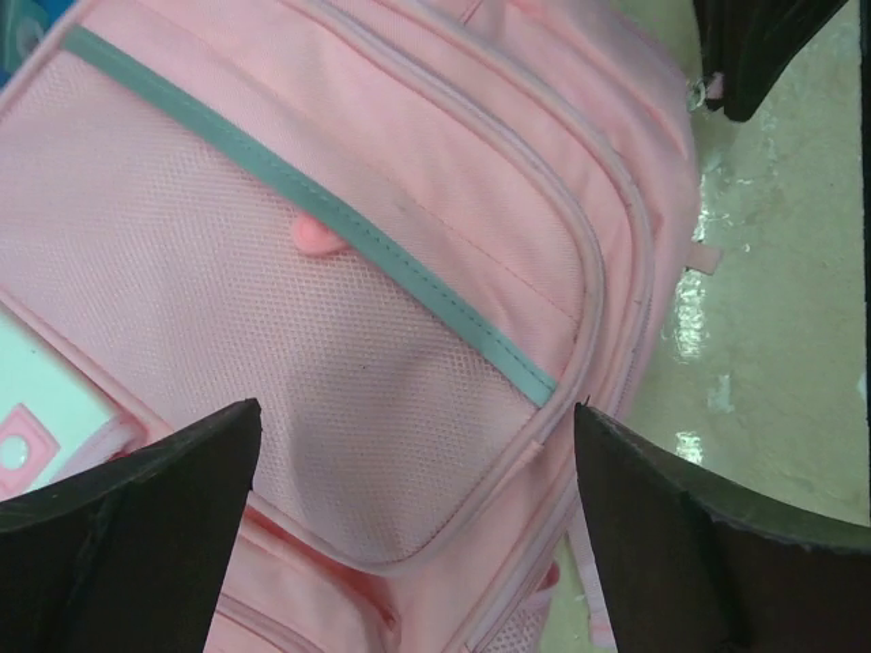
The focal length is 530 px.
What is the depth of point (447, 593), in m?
0.183
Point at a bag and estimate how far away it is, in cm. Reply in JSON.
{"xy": [395, 221], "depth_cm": 16.5}
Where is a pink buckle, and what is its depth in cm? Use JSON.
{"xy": [29, 448], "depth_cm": 18.8}
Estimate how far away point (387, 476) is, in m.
0.171
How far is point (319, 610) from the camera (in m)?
0.182
